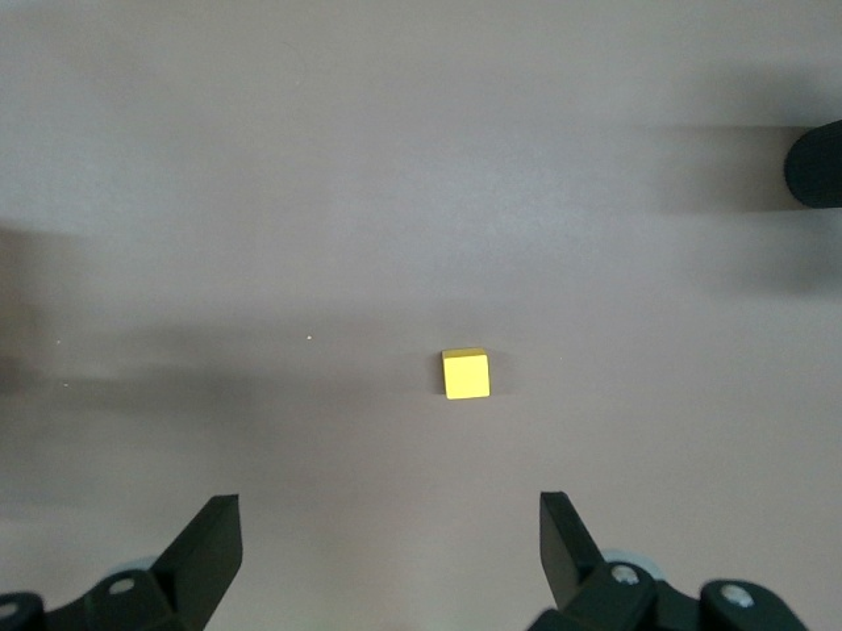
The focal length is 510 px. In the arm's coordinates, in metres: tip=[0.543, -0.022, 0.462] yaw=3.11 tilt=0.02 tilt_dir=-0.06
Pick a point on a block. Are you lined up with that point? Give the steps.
Block: at (466, 376)
Spot straight below the gripper: (419, 322)
Offset right in the picture ≈ 0.055 m
Offset up in the picture ≈ -0.056 m
Picture right, in the arm's axes = (cos(yaw), sin(yaw)) = (cos(3.11), sin(3.11)) = (-1.000, 0.032)
Picture up, in the arm's axes = (-sin(yaw), cos(yaw)) = (-0.032, -1.000)
Move = offset right × picture right + offset up × picture up = 0.055 × (-1.000, 0.032) + (-0.056) × (-0.032, -1.000) = (-0.053, 0.058) m
New position = tip + move = (0.543, -0.022) + (-0.053, 0.058) = (0.490, 0.036) m
Length of the move = √((-0.053)² + 0.058²) = 0.079 m
Lined up (within 0.02 m)? 0.079 ≥ 0.02, so no
